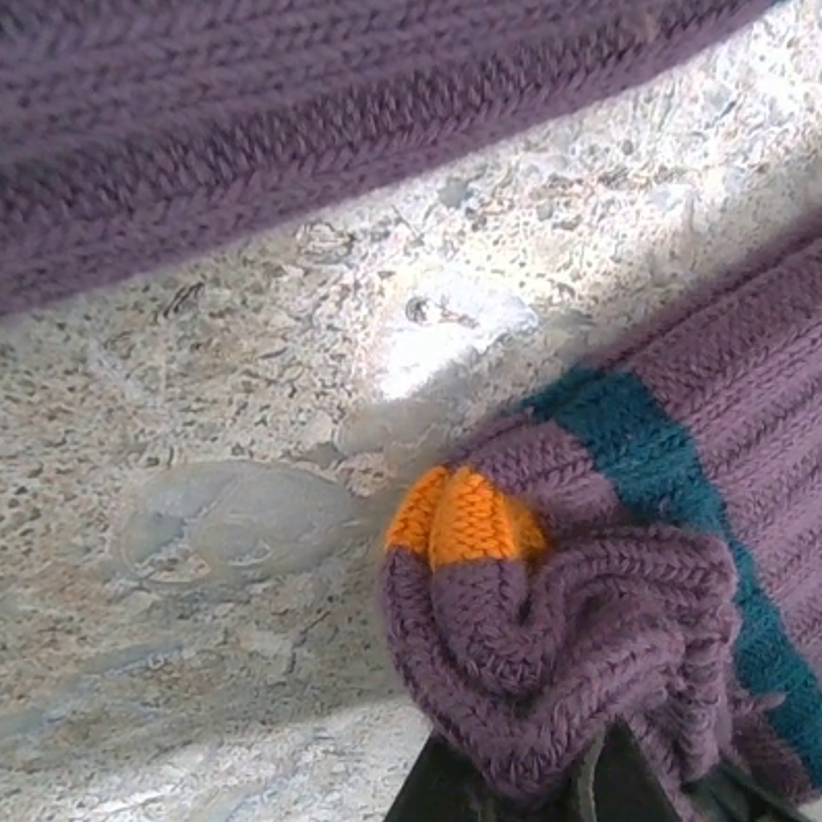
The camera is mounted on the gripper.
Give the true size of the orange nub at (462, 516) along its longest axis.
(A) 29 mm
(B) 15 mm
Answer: (B)
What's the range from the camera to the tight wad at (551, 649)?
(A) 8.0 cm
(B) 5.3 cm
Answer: (A)
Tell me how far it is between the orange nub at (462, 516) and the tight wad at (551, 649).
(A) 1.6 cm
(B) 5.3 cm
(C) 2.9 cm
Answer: (A)
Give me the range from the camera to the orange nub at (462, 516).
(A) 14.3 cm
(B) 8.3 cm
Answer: (B)
